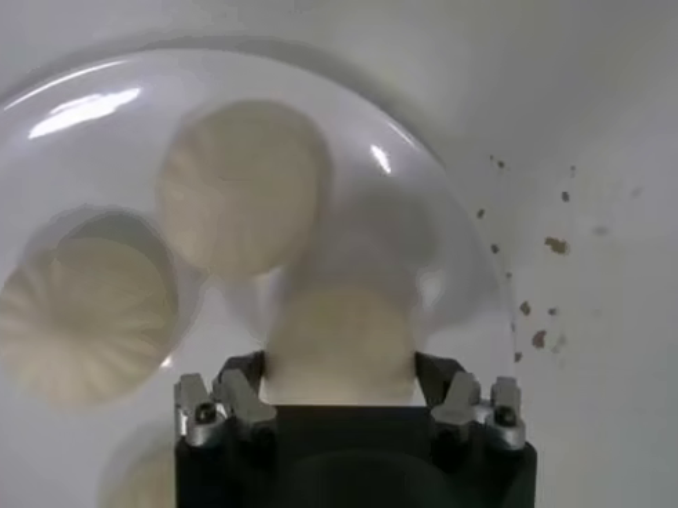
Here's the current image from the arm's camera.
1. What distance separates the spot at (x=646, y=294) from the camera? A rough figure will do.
28 cm
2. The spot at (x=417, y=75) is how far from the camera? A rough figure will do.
26 cm
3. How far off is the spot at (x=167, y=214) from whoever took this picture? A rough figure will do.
23 cm
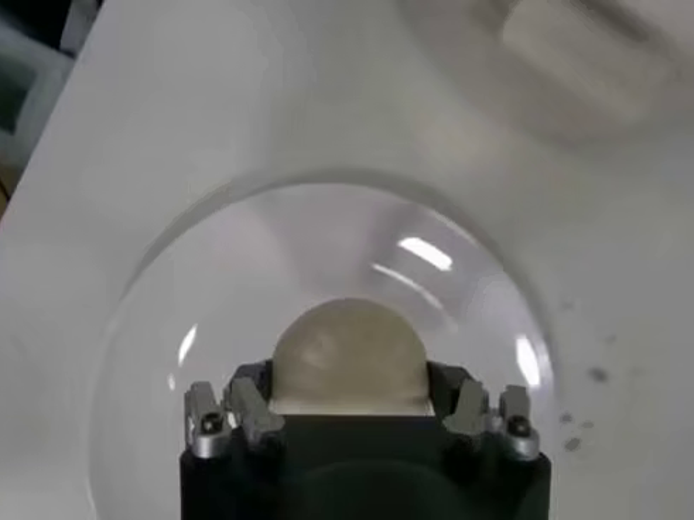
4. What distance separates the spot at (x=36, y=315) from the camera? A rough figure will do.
31 cm
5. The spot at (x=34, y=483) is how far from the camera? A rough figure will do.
30 cm
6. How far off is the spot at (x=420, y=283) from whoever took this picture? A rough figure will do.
33 cm
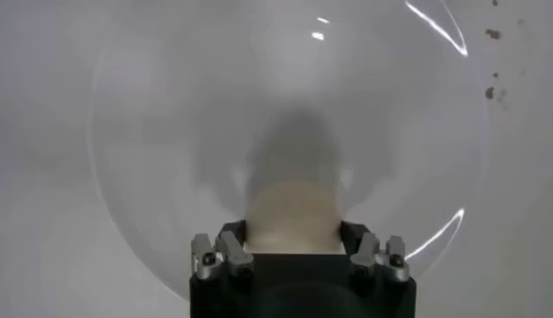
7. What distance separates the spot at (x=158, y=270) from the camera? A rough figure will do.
23 cm
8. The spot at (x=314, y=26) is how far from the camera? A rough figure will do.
24 cm
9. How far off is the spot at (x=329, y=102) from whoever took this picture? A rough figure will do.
25 cm
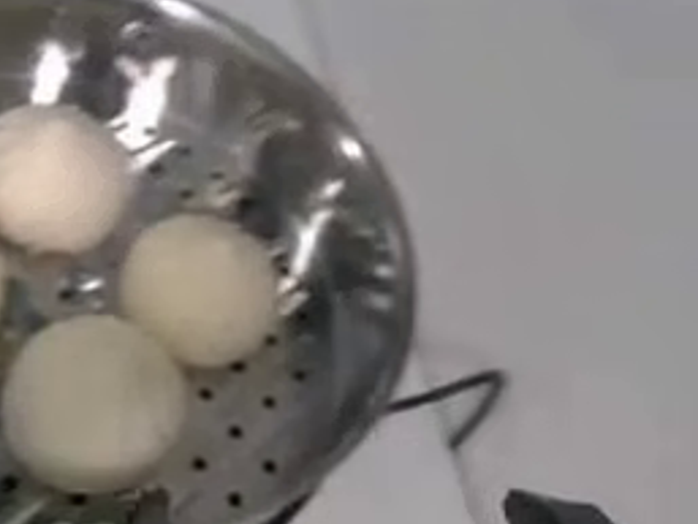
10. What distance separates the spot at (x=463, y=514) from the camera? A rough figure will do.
60 cm
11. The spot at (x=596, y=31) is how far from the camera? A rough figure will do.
53 cm
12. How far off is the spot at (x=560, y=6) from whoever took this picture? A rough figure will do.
56 cm
